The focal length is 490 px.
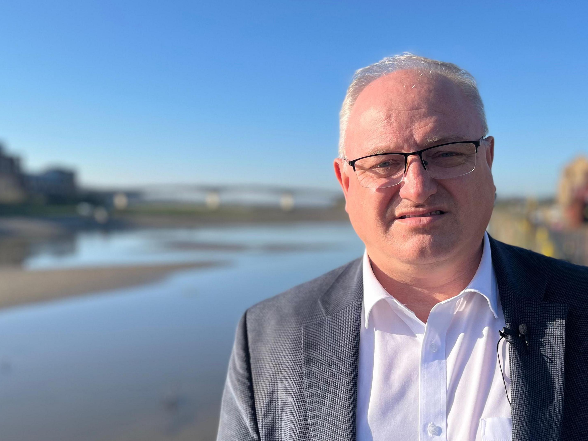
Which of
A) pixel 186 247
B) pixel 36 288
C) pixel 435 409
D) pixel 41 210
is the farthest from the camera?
pixel 41 210

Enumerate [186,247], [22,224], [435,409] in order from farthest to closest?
[22,224], [186,247], [435,409]

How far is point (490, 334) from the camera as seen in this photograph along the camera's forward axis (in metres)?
1.65

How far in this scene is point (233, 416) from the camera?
1827 mm

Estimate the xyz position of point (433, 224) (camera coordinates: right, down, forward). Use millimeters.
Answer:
(458, 13, 1607)

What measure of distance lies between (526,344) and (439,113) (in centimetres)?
81

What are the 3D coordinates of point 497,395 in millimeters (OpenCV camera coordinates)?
(651, 562, 1566)

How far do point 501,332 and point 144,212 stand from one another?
256 ft

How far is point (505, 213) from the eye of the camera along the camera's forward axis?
151ft

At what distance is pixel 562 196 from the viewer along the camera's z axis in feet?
203

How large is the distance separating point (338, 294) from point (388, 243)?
1.20 ft

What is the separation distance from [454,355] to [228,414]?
865 millimetres

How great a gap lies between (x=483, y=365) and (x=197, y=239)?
40651 millimetres

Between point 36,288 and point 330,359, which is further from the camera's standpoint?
point 36,288

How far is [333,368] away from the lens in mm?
1698

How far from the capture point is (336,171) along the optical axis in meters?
1.98

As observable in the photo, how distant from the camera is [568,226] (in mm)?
33824

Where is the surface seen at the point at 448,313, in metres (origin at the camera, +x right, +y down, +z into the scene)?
(0.52, 0.31, 1.66)

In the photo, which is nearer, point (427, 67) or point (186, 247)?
point (427, 67)

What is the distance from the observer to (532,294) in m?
1.70

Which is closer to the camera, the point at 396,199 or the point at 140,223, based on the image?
the point at 396,199

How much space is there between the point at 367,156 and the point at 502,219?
1431 inches

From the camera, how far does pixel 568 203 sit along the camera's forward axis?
4249 centimetres
